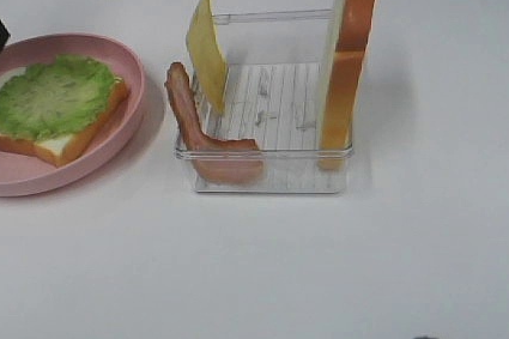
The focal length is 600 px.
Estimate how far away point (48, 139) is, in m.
0.509
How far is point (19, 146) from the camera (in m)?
0.522
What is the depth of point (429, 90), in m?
0.531
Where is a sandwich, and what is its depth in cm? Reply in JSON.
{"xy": [42, 110], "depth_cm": 53.0}
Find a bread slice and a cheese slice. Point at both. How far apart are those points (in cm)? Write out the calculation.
Bread slice: at (60, 150), depth: about 50.2 cm
Cheese slice: at (207, 58), depth: about 52.7 cm
Offset across the image: about 14.9 cm
Depth offset = 52.7 - 50.2 = 2.5 cm
Distance = sqrt(offset across the image^2 + depth offset^2) = sqrt(14.9^2 + 2.5^2) = 15.1 cm
